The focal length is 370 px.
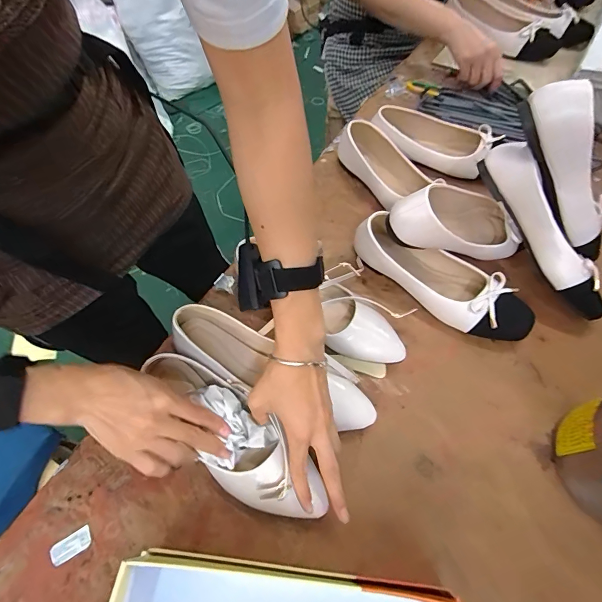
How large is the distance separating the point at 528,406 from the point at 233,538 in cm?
36.9

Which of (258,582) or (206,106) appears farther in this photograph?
(206,106)

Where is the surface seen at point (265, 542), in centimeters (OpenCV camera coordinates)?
(-3.6, 24.9, 37.9)

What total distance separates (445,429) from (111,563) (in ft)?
1.25

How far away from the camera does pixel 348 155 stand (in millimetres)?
619

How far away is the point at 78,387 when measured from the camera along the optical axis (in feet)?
1.10

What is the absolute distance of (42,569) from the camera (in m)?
0.37

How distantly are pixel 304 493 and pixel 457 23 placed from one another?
0.85 metres

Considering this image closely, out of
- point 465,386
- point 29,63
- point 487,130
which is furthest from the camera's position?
point 487,130

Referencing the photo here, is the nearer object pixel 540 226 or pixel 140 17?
pixel 540 226

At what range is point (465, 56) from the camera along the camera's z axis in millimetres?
700

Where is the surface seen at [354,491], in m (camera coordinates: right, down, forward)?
(0.059, 0.209, 0.405)

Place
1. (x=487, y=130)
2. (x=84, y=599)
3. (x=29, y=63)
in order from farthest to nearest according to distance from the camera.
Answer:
1. (x=487, y=130)
2. (x=84, y=599)
3. (x=29, y=63)

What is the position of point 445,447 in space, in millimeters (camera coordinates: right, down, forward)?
(164, 167, 420)

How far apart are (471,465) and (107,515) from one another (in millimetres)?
401

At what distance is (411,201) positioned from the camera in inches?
17.87

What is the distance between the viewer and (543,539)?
1.245ft

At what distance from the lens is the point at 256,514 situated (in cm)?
39.4

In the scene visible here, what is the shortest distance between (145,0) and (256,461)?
2.13 m

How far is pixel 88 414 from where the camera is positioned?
33.8 centimetres

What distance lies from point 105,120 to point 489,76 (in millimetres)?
696

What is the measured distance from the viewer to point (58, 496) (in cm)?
40.6

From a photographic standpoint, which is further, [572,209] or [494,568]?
[572,209]
